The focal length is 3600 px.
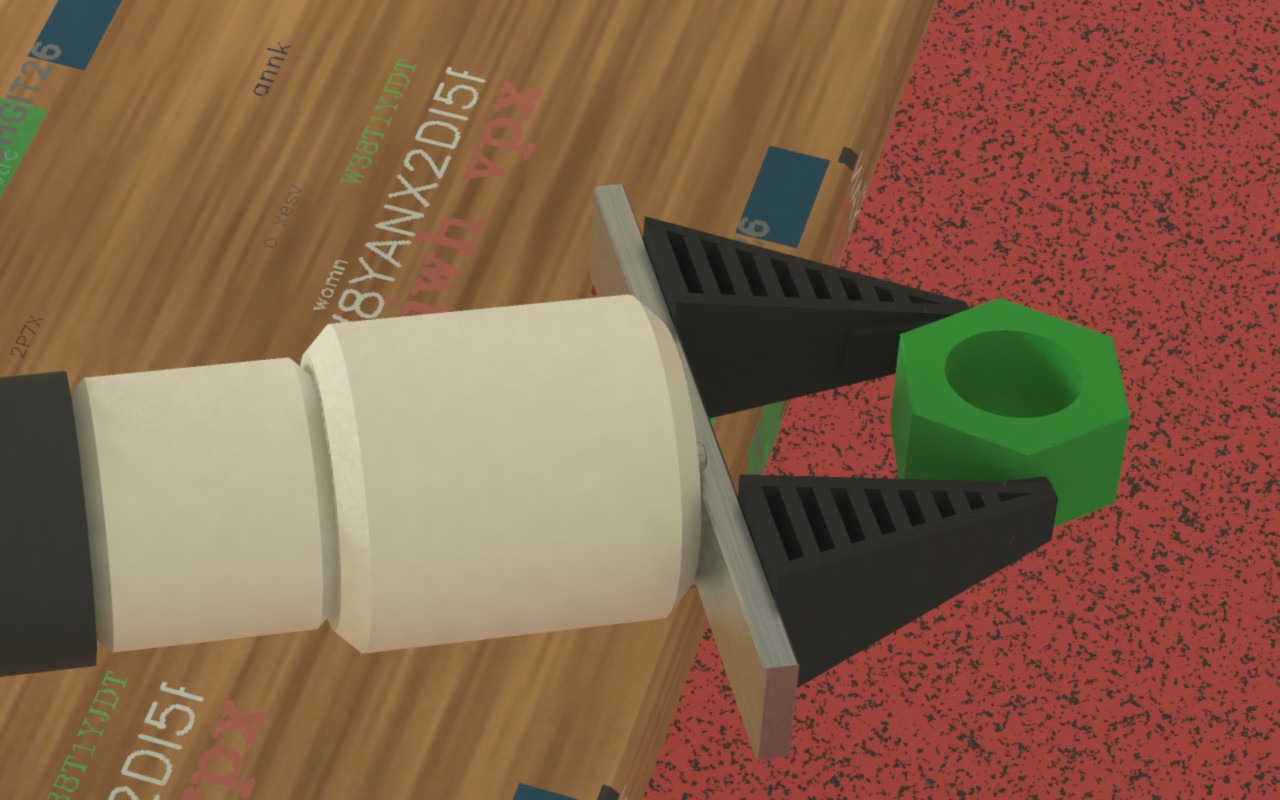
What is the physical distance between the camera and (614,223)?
2.185 feet

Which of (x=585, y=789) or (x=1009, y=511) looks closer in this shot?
(x=1009, y=511)

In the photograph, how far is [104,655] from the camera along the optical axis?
74.8cm

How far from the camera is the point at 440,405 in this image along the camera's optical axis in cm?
59.8

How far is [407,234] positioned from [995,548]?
23.2cm

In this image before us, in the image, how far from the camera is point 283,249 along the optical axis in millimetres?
808

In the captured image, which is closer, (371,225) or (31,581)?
(31,581)

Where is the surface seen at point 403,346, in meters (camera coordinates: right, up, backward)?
(-0.040, 0.009, -0.606)

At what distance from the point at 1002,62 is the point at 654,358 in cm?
107.9

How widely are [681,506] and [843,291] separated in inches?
2.76

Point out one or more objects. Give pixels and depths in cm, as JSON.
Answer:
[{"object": "nut", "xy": [1013, 382], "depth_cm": 65.5}]

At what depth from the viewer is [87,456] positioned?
23.34 inches

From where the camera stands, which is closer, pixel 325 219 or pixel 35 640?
pixel 35 640

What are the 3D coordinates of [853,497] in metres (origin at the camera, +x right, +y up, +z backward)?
(0.036, -0.016, -0.608)

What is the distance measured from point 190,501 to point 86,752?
0.159 m

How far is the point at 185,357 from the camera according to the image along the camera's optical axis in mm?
792

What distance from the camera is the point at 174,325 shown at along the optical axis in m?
0.797

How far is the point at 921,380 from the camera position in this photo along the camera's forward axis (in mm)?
635
